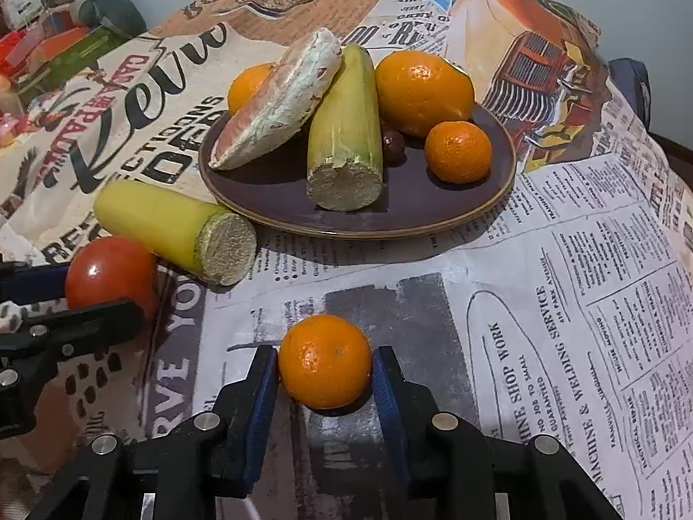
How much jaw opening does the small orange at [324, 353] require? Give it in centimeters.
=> About 3 centimeters
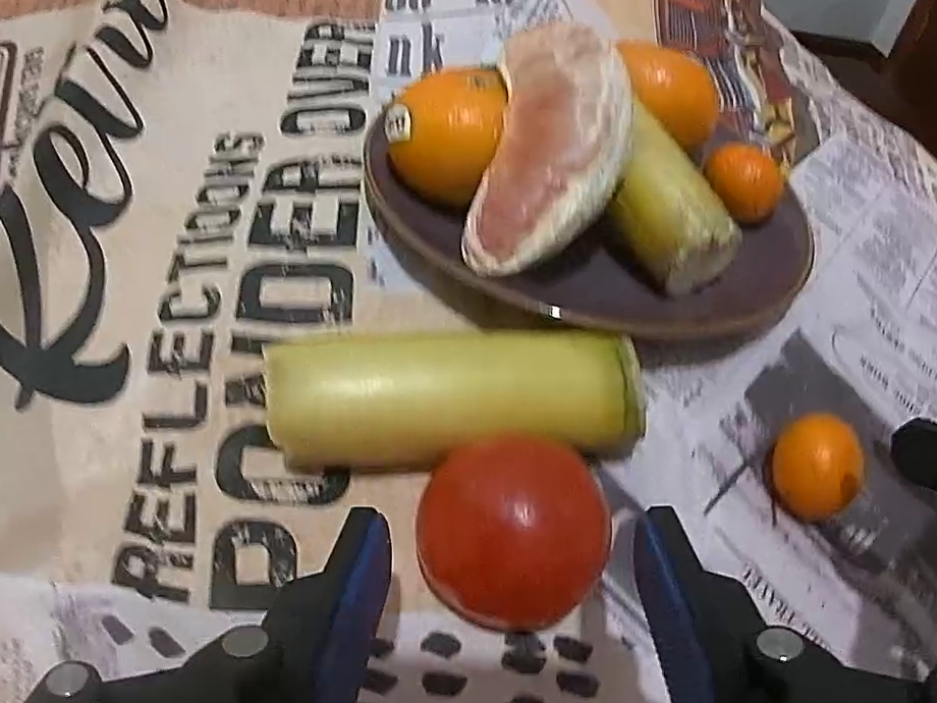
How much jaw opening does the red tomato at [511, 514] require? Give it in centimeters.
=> About 5 centimeters
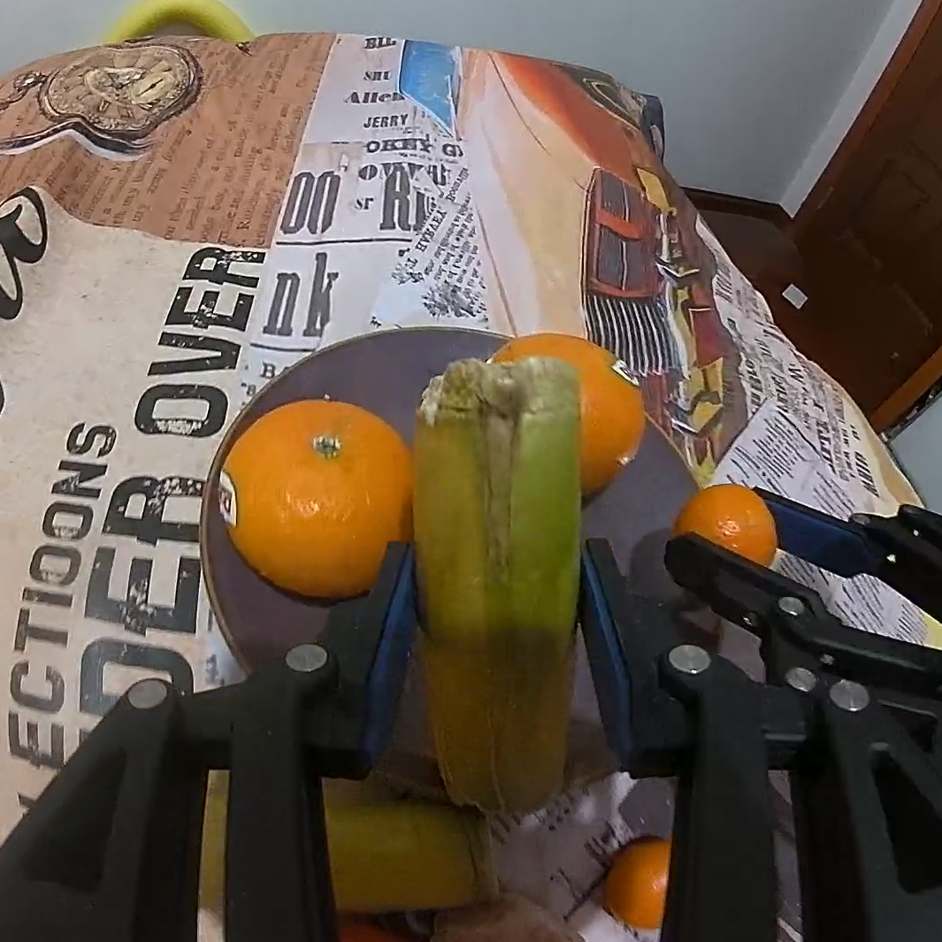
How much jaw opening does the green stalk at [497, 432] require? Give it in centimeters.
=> About 3 centimeters
